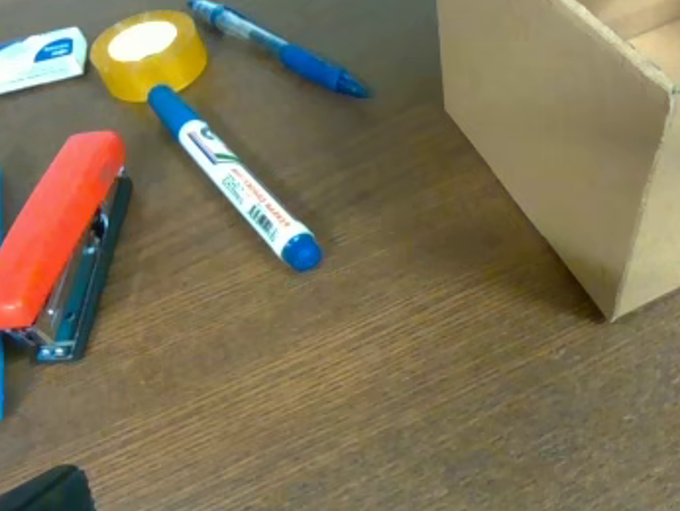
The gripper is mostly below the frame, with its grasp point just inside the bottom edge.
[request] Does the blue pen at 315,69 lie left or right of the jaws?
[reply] Left
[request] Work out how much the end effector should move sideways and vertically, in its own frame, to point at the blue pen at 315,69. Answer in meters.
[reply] 0.048m left and 0.023m up
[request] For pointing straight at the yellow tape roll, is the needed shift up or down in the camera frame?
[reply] Up
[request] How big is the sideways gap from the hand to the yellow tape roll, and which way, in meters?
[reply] 0.134m left
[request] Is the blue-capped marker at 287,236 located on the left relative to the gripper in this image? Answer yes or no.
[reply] Yes
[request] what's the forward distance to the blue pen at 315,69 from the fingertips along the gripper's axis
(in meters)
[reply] About 0.256m
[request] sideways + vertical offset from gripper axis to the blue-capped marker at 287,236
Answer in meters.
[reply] 0.049m left and 0.025m down
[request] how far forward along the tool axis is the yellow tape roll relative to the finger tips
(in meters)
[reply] About 0.266m
